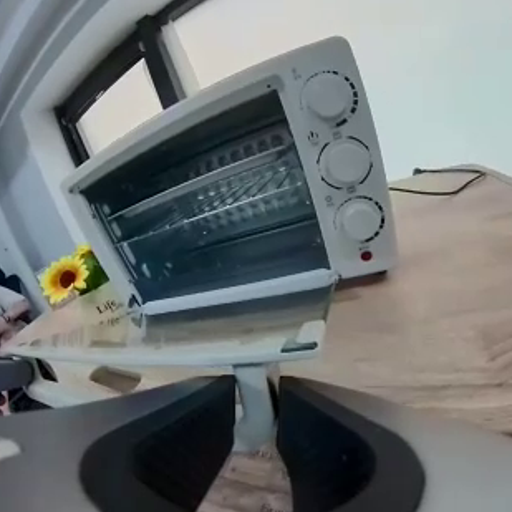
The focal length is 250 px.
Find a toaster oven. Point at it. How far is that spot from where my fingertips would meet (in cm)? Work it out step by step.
Where the fingertips would meet: pixel (242, 370), depth ≈ 10.7 cm
Toaster oven: pixel (251, 193), depth ≈ 29.3 cm
Ahead = object depth - fingertip depth = 29.3 - 10.7 = 18.6 cm
Right of the fingertips ≈ -0.1 cm
Down from the fingertips ≈ -12.6 cm
Straight-line distance = √(ahead² + right² + down²) = √(18.6² + (-0.1)² + (-12.6)²) = 22.5 cm
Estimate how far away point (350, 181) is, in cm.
22.7
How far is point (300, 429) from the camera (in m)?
0.082
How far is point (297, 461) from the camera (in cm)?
8.2
